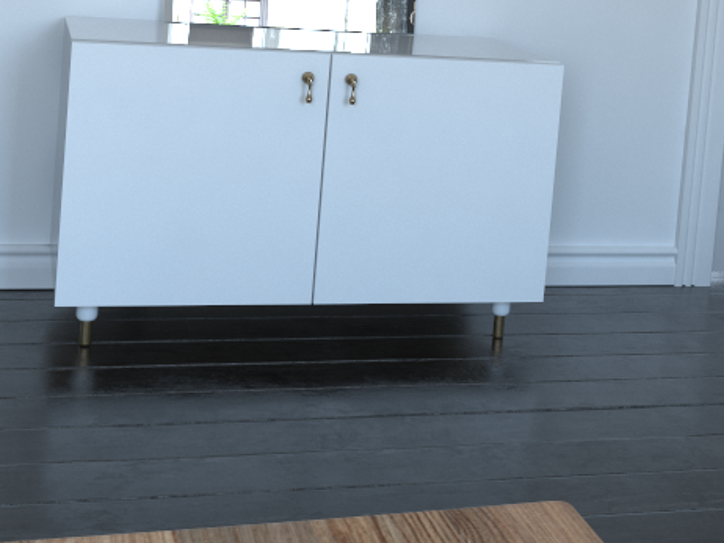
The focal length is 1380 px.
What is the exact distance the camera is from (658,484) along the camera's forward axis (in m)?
2.85

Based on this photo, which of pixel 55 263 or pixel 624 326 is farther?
pixel 624 326

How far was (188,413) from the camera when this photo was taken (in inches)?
120

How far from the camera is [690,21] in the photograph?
4081mm

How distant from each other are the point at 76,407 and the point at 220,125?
0.70m

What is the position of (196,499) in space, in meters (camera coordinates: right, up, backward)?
(-0.30, -0.40, -2.66)

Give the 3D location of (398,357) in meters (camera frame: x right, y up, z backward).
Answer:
(0.09, -0.20, -3.48)

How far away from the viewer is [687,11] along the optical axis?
4070 mm

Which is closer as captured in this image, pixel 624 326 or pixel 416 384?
pixel 416 384

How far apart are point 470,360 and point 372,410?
438 mm

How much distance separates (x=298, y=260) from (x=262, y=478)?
757mm

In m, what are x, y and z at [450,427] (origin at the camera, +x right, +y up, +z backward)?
(0.19, -0.33, -3.07)

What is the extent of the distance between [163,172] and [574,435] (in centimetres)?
110

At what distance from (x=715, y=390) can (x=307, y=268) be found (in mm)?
1023

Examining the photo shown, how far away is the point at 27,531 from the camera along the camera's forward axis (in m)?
2.51

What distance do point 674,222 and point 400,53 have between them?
3109 mm

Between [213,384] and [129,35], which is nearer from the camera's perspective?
[213,384]

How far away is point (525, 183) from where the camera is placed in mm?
3489

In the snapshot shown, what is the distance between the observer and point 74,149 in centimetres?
320

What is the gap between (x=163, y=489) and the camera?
269 centimetres

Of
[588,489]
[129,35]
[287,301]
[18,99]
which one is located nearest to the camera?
[588,489]

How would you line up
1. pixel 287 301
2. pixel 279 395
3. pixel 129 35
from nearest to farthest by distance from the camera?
pixel 279 395
pixel 287 301
pixel 129 35

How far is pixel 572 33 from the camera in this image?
13.1 feet
